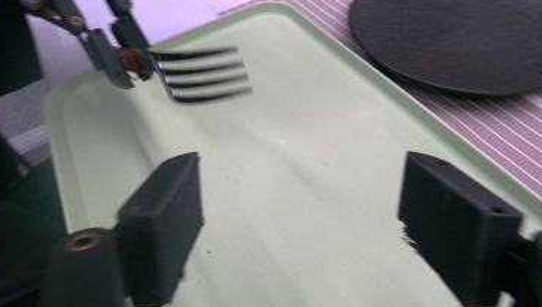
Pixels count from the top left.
1. Does the camera see the surface at (331,289) from a shorter distance than the surface at (8,118)?
Yes.
2. So which is further, the surface at (346,297) or the surface at (466,21)?
The surface at (466,21).
3. Which one is closer up, the surface at (63,106) or the surface at (213,279)?
The surface at (213,279).
4. camera to the surface at (526,222) distance pls
[centimetres]
19.9 cm.
5. Between the surface at (331,289) and the surface at (466,21), how far is it, in centimetres?
29.9 cm.
6. Measure how far the surface at (526,222) and the surface at (346,297) are from each other. [centimetres]
12.3 cm.
